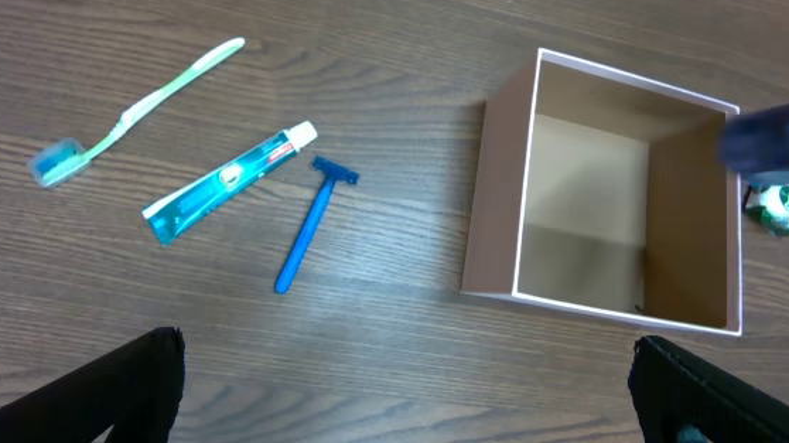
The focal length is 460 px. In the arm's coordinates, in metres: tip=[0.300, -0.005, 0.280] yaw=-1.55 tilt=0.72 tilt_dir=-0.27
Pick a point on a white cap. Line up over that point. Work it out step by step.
White cap: at (303, 133)
Going straight down, the gripper lands at: (321, 308)
Gap right in the image: about -0.022 m
Gap up in the image: about 0.139 m
Image right, in the arm's axes = (cos(yaw), sin(yaw)) = (cos(-1.55), sin(-1.55)) = (0.021, -1.000)
Image up, in the arm's axes = (-sin(yaw), cos(yaw)) = (1.000, 0.021)
Move = gap right * image right + gap up * image up = -0.022 * (0.021, -1.000) + 0.139 * (1.000, 0.021) = (0.139, 0.025) m
New position = tip + move = (0.300, -0.005) + (0.139, 0.025) = (0.439, 0.020) m
Length of the move = sqrt(0.139^2 + 0.025^2) = 0.141 m
Lined up to begin with (within 0.02 m)? 0.141 >= 0.02, so no
